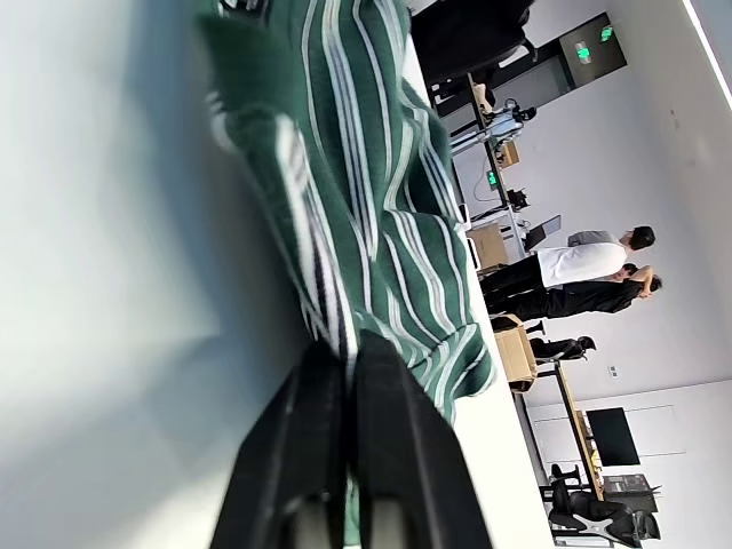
By what amount is the spot at pixel x=397, y=294 deeper than the spot at pixel x=329, y=121? Reply in plain English.

2.8 centimetres farther.

the depth at the T-shirt seen at x=353, y=170? Reply in plain English.

Looks like 12.9 centimetres.

Which is nearer to the camera, would you say: the spot at pixel x=435, y=312 or the spot at pixel x=396, y=396? Reply in plain English.

The spot at pixel x=396, y=396 is in front.

distance from camera to the spot at pixel x=110, y=439? Reply in plain English.

Its depth is about 8.1 centimetres.

distance from camera to the spot at pixel x=30, y=464? Reply in plain English.

I'd estimate 7.1 centimetres.

what's the real distance the T-shirt seen at x=353, y=170 to the spot at pixel x=435, y=312
Reply in plain English.

I get 8.1 centimetres.

Could you estimate how far the spot at pixel x=48, y=470 is from the camera? Reply in plain English.

It's about 7.3 centimetres away.

